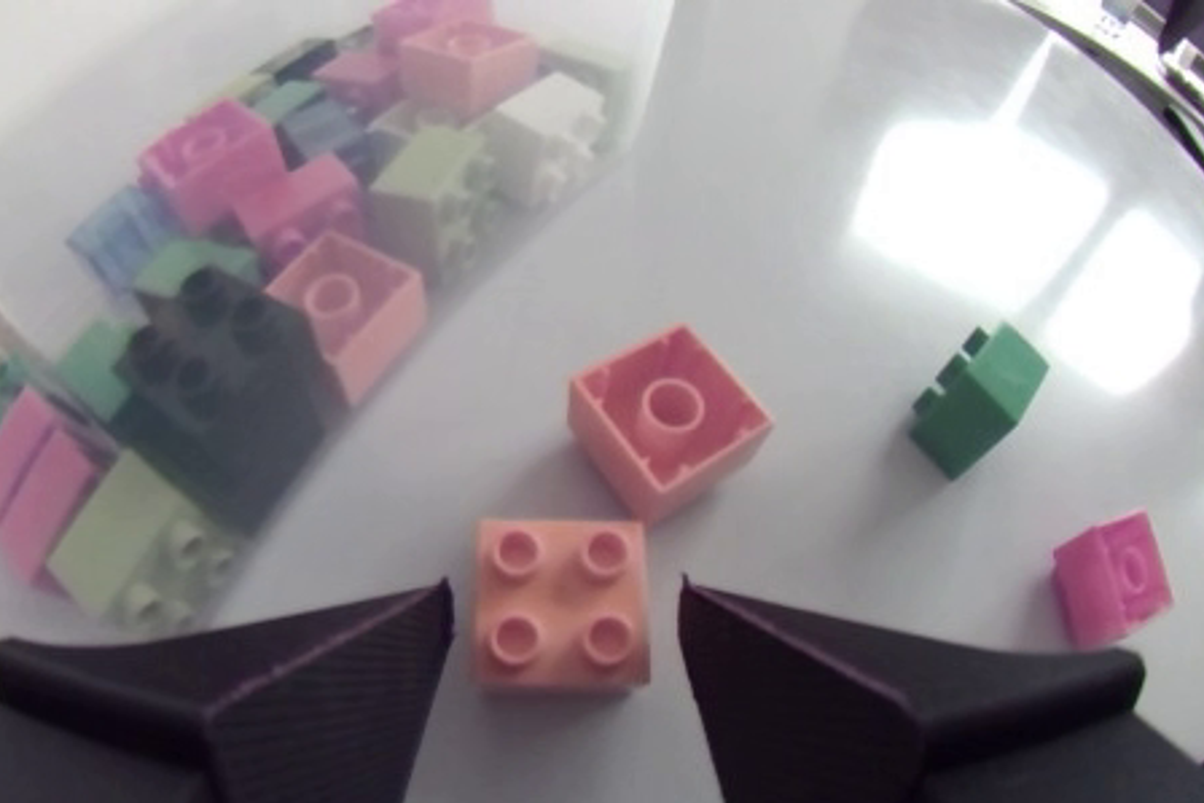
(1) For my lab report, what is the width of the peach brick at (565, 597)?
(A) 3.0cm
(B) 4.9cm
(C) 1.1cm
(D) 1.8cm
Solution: A
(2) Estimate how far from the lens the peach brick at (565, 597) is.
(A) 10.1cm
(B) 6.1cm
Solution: A
